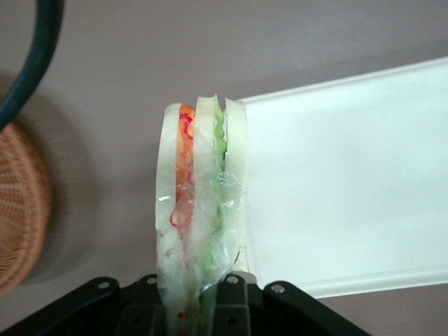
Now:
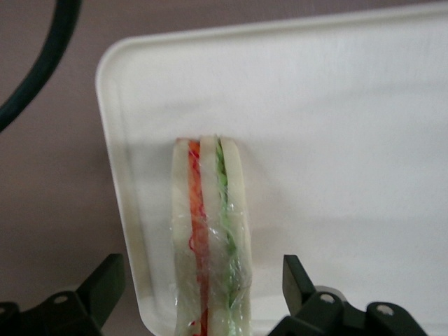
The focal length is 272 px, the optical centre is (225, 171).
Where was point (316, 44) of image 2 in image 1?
[355, 87]
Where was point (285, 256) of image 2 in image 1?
on the gripper
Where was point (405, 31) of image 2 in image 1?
[409, 74]
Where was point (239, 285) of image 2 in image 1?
moved
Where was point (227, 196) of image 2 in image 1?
moved
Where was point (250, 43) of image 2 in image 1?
[314, 91]
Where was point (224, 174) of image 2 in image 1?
moved
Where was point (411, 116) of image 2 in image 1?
[421, 124]
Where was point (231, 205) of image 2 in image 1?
moved
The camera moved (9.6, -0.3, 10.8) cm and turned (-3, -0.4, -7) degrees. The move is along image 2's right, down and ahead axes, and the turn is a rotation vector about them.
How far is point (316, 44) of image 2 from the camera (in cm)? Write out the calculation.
In image 1: (355, 87)
Lens distortion: small
Without the rotation = (355, 87) rotated by (3, 0.4, 7) degrees = (370, 88)
Parallax in x = 370 − 316 = 54 px
Pixels from centre = 370 − 225 = 145 px
Depth = (focal length × move right − pixels from centre × move ahead) / parallax = (272 × 9.6 − 145 × 10.8) / 54 = (2611.2 − 1566) / 54 = 1045.2 / 54 = 19.4 cm
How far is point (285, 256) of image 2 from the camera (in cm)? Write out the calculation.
In image 1: it moves with the camera, so can't triangulate
Depth by eye ≈ 14.2 cm
